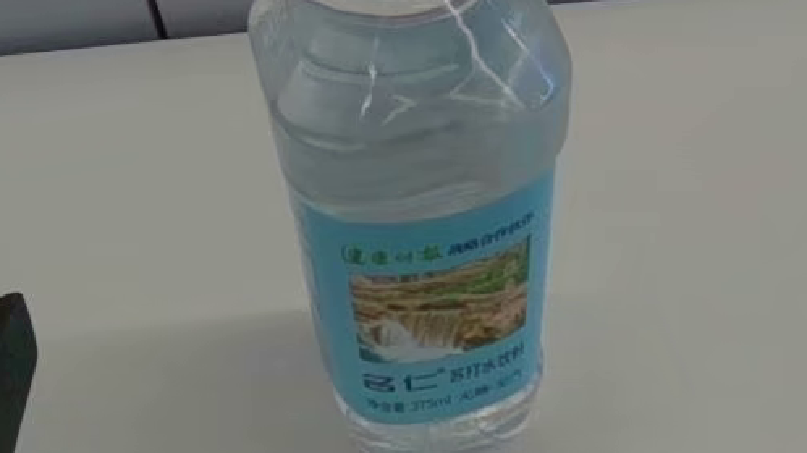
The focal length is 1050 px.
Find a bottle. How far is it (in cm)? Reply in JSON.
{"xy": [406, 38], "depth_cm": 18.2}
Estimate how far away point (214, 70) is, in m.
0.395
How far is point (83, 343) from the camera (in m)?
0.330
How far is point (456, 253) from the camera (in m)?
0.217
